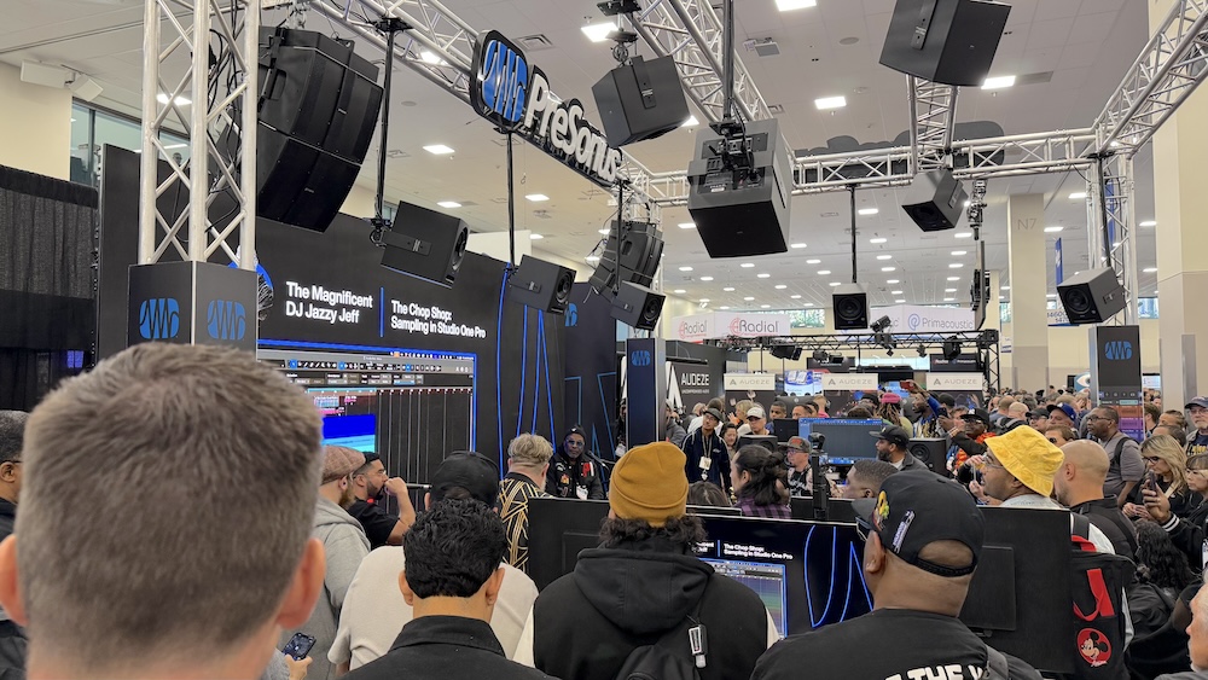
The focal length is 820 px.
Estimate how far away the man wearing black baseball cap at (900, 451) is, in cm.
505.9
